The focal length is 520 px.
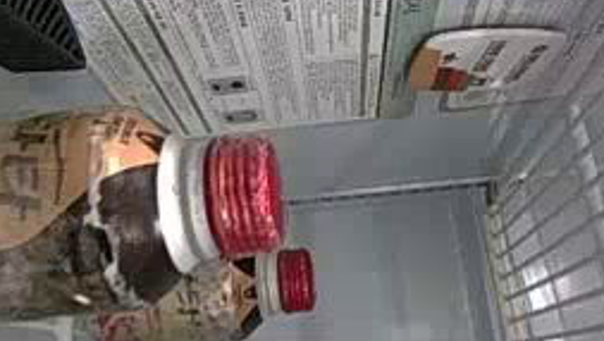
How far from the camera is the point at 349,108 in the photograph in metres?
0.30

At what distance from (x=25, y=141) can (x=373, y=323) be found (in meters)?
0.35

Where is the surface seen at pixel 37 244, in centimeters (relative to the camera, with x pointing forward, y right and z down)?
(13.4, -7.1, 2.0)

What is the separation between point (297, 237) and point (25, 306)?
326 mm

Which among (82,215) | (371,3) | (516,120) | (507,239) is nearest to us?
(82,215)

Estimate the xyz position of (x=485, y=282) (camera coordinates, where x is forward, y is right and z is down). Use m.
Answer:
(0.434, 0.153, 0.094)

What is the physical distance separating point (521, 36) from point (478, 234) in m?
0.24

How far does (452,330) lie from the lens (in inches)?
16.73

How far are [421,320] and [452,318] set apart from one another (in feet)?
0.08

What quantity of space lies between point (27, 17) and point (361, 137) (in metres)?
0.23

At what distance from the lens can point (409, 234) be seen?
1.488ft

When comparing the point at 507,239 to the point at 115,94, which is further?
the point at 507,239

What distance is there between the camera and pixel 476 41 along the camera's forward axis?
0.24 meters

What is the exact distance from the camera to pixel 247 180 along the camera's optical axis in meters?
0.14

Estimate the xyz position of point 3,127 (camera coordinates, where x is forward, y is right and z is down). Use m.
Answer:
(0.147, -0.087, -0.013)

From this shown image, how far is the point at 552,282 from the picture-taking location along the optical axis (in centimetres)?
32.2

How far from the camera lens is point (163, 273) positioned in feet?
0.48

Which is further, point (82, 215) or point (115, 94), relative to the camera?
point (115, 94)

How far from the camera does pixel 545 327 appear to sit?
1.149ft

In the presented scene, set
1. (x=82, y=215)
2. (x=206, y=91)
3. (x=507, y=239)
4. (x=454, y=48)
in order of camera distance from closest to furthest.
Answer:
1. (x=82, y=215)
2. (x=454, y=48)
3. (x=206, y=91)
4. (x=507, y=239)

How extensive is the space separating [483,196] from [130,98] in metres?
0.29

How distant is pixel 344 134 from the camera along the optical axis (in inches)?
13.22

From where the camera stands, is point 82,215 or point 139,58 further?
point 139,58
